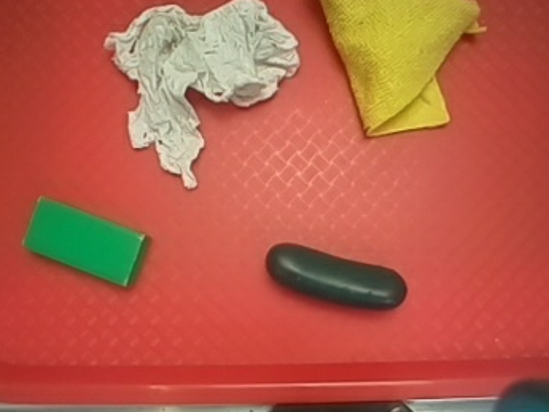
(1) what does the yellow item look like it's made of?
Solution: It looks like a soft textured fabric.
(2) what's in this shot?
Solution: A red textured tray holding a crumpled whitish piece of paper or cloth, a folded yellow cloth, a green rectangular block and a dark green cucumber-like object.
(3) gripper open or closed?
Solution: Can't tell from this view
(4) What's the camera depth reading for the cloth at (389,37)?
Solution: 10.6 in
